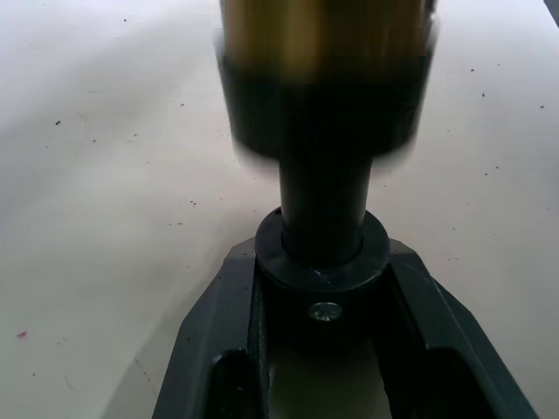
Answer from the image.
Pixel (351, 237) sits 0.07 m from the camera.
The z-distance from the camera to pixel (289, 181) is 0.06 m.
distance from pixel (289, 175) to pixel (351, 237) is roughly 0.02 m
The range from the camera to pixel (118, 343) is 0.09 m.
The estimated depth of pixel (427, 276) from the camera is 0.07 m.
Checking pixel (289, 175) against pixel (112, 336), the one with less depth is pixel (289, 175).
